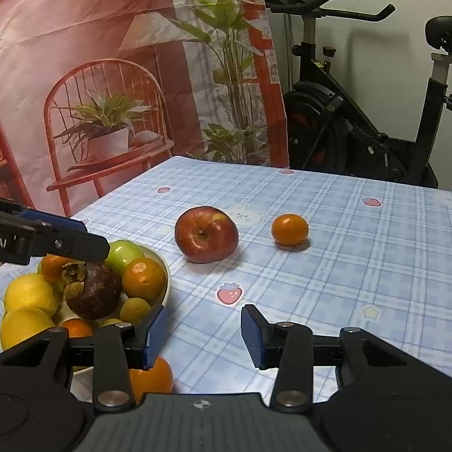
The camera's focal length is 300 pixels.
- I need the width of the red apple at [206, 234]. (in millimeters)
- 67 millimetres
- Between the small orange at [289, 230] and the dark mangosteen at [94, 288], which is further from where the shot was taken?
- The small orange
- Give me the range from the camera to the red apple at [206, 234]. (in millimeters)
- 307 millimetres
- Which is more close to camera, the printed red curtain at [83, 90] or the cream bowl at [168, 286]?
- The cream bowl
